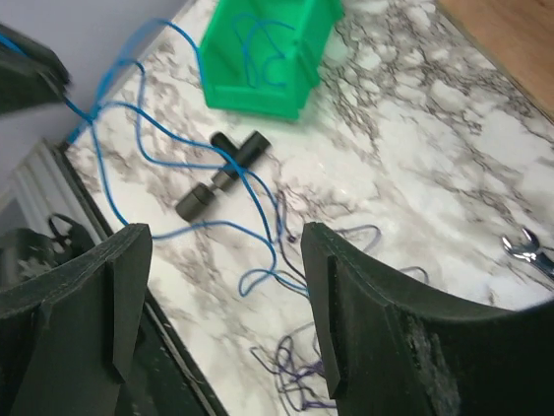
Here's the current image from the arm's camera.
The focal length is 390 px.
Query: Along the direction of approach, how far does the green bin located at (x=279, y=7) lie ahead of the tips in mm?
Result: 408
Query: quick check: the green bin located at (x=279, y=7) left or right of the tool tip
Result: right
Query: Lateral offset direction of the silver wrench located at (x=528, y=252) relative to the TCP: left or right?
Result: right
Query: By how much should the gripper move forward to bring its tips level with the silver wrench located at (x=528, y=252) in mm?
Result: 68
